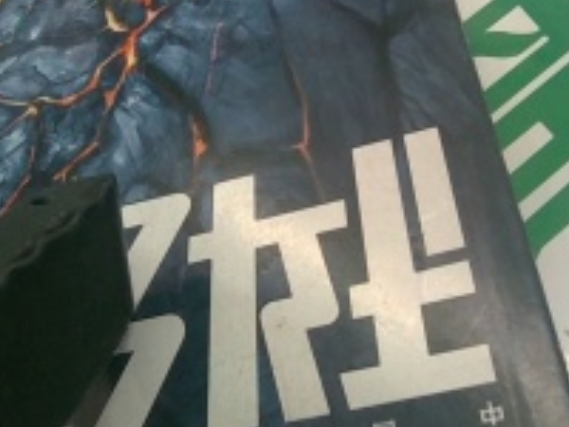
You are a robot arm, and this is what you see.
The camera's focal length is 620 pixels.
Q1. Distance of the point at x=374, y=217 from the lens?
A1. 93 millimeters.

Q2. Depth ordering question: the point at x=274, y=251 in front of the point at x=103, y=12 relative to the camera? (Y/N)
A2. Y.

Q3. Which is closer to where the photo was taken from, the point at x=561, y=220 or the point at x=229, y=138?
A3. The point at x=561, y=220.

